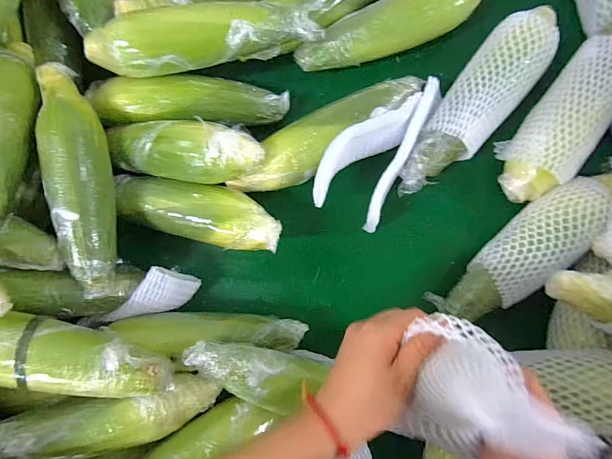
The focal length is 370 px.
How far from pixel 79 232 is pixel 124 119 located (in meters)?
0.139

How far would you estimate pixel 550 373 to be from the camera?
0.359m

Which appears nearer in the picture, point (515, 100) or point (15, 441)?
point (15, 441)

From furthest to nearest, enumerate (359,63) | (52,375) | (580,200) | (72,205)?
1. (359,63)
2. (580,200)
3. (72,205)
4. (52,375)

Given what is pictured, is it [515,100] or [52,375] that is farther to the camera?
[515,100]

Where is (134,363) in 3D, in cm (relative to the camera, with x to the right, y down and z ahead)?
(-15.8, 12.2, 34.1)

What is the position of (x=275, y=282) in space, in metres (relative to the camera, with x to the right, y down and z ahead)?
(-0.038, 0.066, 0.466)

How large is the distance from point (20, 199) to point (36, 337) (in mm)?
171

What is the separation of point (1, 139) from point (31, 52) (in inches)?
5.56

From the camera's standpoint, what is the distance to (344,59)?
0.438 m

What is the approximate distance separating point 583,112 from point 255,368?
43.8cm

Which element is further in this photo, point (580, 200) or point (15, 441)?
point (580, 200)

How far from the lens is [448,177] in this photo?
476mm

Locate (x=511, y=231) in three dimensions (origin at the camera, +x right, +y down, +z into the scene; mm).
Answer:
(231, 2, 412)

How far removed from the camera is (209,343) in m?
0.369

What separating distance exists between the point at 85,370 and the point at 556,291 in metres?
0.442

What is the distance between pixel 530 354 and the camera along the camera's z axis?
37.9cm

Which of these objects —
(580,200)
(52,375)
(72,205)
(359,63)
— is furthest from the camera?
(359,63)

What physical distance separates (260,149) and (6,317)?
0.915 feet

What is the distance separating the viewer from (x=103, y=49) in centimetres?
37.5

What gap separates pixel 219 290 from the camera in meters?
0.459

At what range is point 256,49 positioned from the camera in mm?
395

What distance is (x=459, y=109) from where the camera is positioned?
1.346 feet
